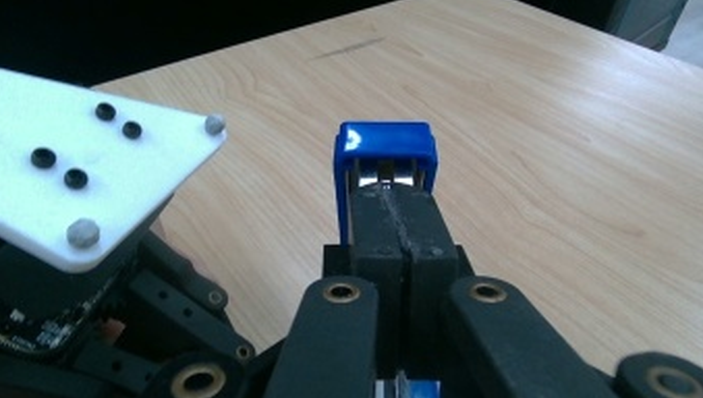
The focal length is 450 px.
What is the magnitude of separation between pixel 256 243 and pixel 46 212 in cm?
17.9

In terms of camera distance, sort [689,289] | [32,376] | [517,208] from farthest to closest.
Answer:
[517,208]
[689,289]
[32,376]

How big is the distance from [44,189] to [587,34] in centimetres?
51.5

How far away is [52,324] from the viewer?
0.390 ft

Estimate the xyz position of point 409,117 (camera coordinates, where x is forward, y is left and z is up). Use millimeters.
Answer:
(355, -46, 64)

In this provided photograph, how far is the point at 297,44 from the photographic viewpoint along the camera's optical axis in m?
0.45

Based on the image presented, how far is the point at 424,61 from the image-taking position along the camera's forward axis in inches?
16.73

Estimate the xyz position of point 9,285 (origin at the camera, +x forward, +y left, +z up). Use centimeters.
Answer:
(10.2, 7.8, -2.0)

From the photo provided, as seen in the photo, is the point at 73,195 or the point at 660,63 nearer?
the point at 73,195

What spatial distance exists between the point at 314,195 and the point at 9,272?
197 mm

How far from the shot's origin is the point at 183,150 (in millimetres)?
113

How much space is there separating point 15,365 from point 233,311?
0.12m

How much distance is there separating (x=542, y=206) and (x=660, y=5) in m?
1.64

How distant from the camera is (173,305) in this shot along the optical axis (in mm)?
149

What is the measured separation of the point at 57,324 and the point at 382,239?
9.4 cm

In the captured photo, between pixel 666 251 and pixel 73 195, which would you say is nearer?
pixel 73 195

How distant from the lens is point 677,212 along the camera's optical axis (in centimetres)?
27.7

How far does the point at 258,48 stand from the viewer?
1.465ft

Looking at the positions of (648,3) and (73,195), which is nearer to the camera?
(73,195)

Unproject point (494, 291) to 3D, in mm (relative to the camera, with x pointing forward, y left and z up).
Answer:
(73, -23, -15)

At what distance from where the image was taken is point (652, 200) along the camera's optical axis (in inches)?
11.24

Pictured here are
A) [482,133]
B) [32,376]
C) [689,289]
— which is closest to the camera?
[32,376]

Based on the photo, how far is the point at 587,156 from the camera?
31.8 cm
